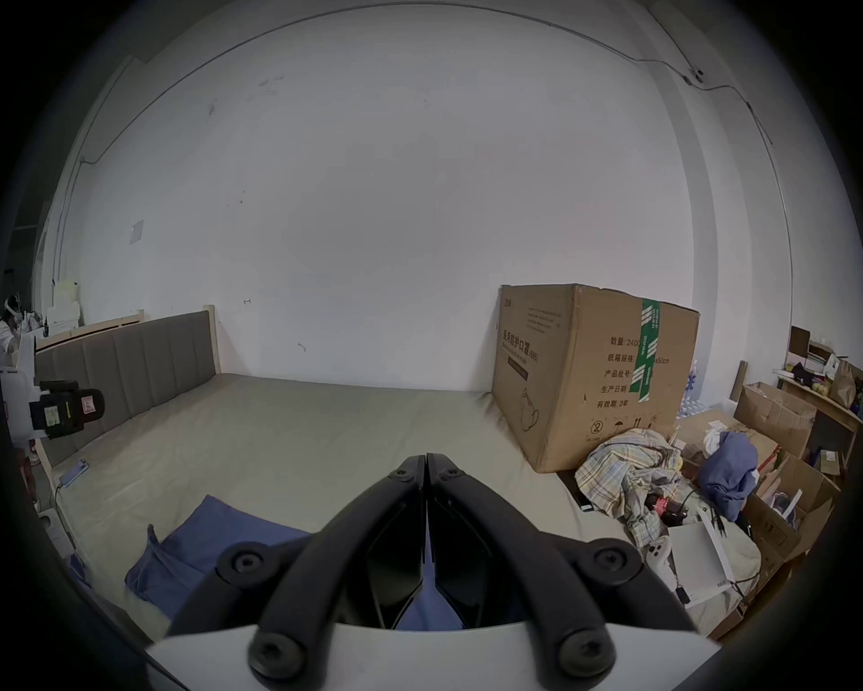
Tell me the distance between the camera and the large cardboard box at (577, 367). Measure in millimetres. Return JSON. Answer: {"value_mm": 532}
